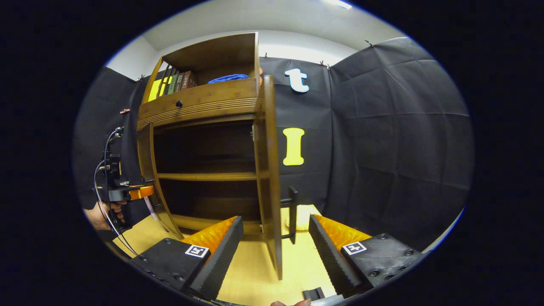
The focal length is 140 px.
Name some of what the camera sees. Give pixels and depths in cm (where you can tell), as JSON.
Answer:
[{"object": "blue cloth", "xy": [230, 78], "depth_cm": 18.4}, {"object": "pale wooden table", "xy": [251, 280]}]

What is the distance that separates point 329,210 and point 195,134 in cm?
53.7

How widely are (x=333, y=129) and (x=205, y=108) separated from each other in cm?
42.6

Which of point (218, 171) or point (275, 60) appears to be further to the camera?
point (275, 60)

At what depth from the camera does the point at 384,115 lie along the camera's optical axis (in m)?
0.25

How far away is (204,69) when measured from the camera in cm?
28.0

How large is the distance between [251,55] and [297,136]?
0.31 meters

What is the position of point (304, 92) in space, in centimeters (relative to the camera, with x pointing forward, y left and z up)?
(41.8, -11.0, 25.5)

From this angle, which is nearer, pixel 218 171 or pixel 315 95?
pixel 218 171

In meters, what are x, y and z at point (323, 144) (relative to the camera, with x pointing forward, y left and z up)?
(0.451, -0.177, 0.048)

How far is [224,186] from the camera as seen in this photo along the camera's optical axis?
31.9 centimetres

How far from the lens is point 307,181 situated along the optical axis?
1.494ft

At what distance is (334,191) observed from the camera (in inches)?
17.65

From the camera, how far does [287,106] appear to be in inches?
16.26

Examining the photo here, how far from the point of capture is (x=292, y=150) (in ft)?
1.42

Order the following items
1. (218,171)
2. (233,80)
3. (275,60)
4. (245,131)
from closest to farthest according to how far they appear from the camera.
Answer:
(233,80)
(218,171)
(245,131)
(275,60)

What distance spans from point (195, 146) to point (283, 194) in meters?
0.32

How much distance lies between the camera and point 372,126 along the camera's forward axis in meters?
0.29
